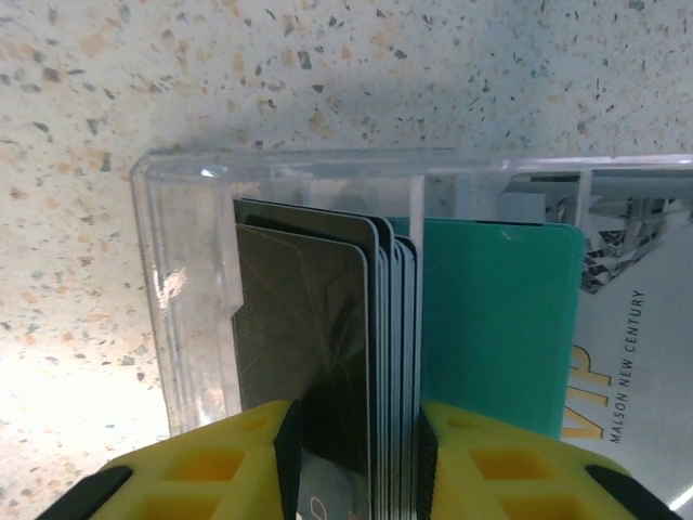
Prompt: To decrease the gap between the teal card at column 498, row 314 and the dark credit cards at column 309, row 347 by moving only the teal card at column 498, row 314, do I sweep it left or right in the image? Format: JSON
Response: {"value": "left"}

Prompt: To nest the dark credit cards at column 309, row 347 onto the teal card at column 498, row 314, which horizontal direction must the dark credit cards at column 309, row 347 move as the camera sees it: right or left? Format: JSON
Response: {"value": "right"}

